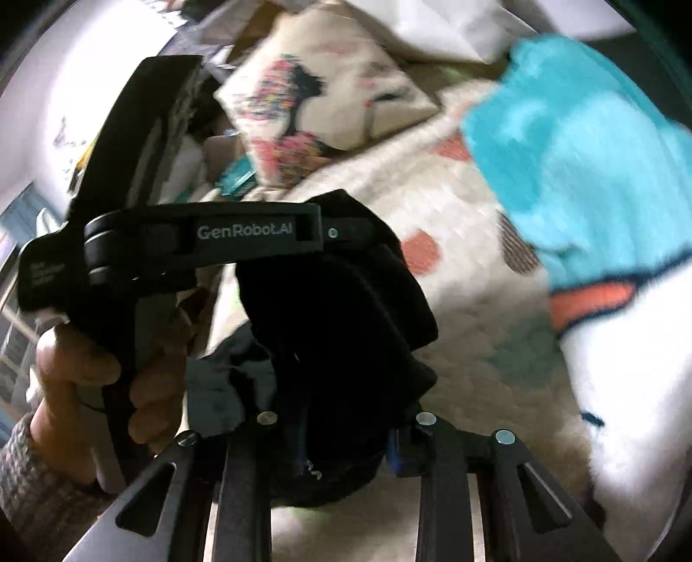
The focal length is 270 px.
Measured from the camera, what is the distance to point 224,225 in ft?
0.213

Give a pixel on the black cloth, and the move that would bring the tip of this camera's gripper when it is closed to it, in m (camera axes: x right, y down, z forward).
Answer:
[346, 329], offset (0.000, -0.024, -0.024)

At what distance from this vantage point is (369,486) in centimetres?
15.0

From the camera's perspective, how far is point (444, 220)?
0.247 meters

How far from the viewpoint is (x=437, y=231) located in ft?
0.804

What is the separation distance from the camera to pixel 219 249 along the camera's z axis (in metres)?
0.065

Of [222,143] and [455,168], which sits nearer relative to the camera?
[455,168]

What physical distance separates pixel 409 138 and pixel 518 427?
15.72 inches

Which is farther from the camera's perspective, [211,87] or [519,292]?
[211,87]

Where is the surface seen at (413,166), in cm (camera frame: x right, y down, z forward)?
(9.2, -17.0, 30.8)

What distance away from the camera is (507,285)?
177 millimetres

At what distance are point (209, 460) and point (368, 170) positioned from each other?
0.404 m

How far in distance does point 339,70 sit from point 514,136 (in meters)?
0.341

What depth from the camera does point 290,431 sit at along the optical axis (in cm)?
7.5

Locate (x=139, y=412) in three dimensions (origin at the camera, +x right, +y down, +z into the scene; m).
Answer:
(-0.091, 0.052, 0.085)

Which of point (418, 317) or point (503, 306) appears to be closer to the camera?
point (418, 317)

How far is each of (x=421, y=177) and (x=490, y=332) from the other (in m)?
0.215

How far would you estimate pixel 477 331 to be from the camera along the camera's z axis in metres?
0.174
